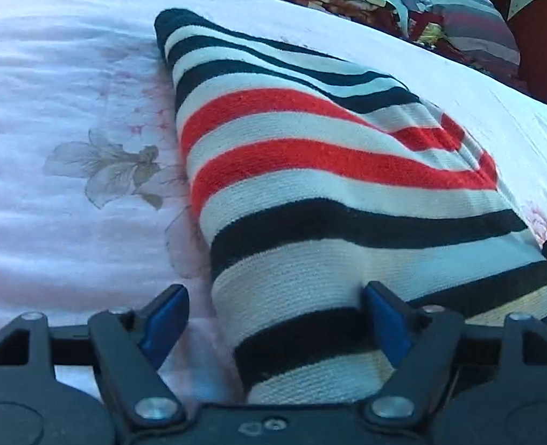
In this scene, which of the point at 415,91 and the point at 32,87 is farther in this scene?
the point at 415,91

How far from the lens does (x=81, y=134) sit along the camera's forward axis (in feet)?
0.638

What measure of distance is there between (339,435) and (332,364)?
0.205 ft

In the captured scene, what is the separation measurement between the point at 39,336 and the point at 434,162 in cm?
20.4

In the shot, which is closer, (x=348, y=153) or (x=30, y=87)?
(x=348, y=153)

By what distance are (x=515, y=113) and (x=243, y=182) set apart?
503 millimetres

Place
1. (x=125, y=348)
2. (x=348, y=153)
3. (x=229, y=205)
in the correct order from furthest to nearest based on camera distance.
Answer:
1. (x=348, y=153)
2. (x=229, y=205)
3. (x=125, y=348)

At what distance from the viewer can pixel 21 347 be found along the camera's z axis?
8.1 centimetres

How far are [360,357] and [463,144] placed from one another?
176 millimetres

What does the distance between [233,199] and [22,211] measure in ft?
0.326

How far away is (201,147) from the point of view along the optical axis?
160 millimetres

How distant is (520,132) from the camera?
0.434 metres

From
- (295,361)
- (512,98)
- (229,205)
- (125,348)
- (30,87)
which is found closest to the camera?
(125,348)

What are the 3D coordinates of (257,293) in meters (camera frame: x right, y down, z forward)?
(-0.005, 0.023, 0.126)

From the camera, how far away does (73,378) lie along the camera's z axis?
120 mm

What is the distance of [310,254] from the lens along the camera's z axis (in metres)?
0.130

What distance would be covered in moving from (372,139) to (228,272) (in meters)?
0.096

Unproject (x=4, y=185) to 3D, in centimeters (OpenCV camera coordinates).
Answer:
(-12.7, -1.6, 15.6)

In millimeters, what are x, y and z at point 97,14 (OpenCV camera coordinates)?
(-153, -177, 286)

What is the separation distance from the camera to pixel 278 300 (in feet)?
0.406

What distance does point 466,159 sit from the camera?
226 mm

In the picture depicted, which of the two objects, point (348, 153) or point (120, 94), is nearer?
point (348, 153)

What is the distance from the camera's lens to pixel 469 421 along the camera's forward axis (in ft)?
0.179
